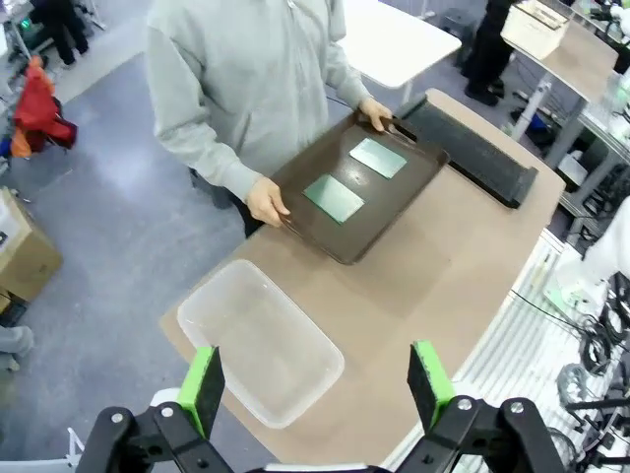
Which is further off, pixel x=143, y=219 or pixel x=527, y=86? pixel x=527, y=86
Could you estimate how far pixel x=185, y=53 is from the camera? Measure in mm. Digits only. 583
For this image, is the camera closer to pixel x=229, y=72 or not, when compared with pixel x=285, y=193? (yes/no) yes
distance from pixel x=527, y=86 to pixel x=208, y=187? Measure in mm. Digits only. 2868
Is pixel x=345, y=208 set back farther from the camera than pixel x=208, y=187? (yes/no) no
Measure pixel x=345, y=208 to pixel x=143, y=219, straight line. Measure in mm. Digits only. 1582
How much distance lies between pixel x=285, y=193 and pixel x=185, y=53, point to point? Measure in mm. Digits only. 372
